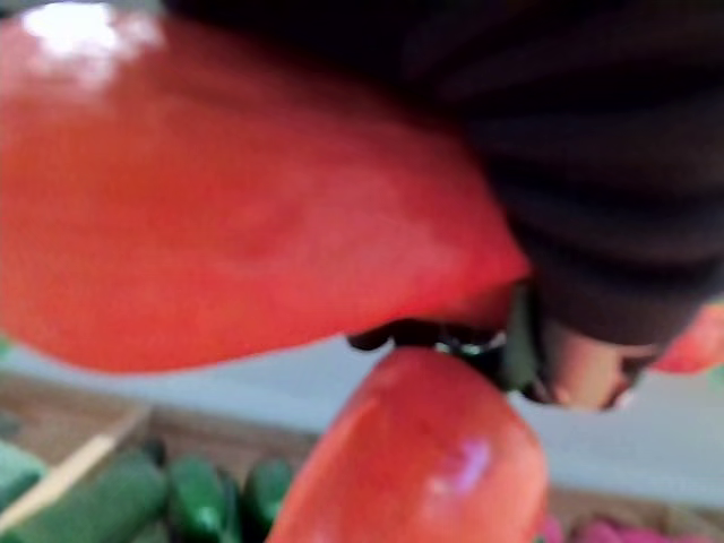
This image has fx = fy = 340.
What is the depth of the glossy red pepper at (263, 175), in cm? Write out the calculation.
Real span ~ 5.9 cm
Opposite edges: (263, 54), (263, 352)
Span in pixels = 352 - 54 = 298 px
Depth = focal length * real span / span in pixels = 340 * 5.9 / 298 = 6.7 cm
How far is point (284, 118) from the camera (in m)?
0.060
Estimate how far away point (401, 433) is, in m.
0.093
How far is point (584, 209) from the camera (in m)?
0.058
